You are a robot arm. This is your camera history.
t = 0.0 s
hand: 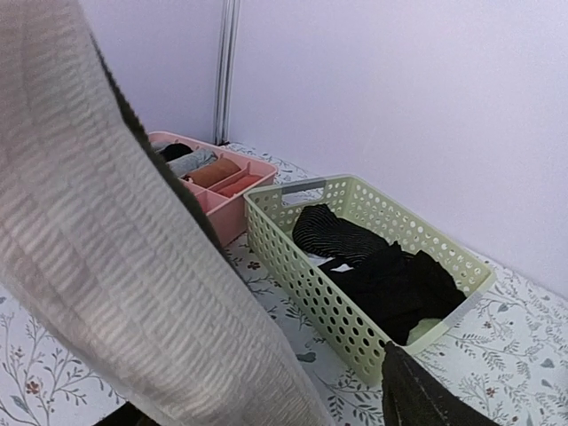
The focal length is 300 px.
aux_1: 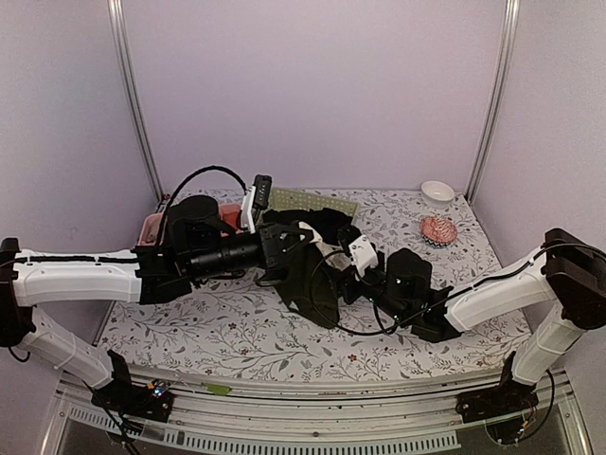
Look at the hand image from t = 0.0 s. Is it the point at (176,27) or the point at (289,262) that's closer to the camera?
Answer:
the point at (289,262)
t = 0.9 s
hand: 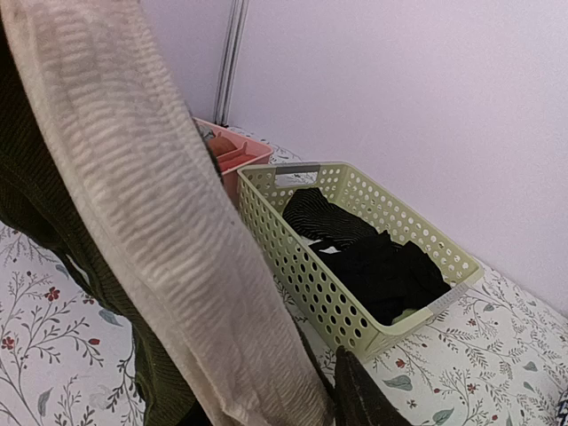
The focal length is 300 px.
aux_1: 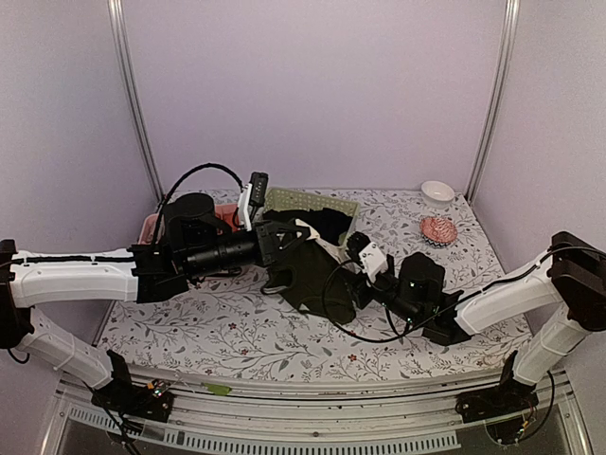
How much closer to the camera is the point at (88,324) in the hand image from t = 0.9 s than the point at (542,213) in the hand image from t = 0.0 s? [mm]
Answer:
157 millimetres
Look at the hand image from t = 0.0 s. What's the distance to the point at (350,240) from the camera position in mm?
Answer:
412 millimetres
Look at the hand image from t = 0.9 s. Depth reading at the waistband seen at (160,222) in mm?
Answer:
49 millimetres
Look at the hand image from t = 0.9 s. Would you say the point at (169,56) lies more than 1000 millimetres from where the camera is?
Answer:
no
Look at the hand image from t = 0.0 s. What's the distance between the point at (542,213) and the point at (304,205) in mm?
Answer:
426 millimetres
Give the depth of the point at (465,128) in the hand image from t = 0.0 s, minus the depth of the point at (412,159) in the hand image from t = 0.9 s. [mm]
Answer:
-87 millimetres
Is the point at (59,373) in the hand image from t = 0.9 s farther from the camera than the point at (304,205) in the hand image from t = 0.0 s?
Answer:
no
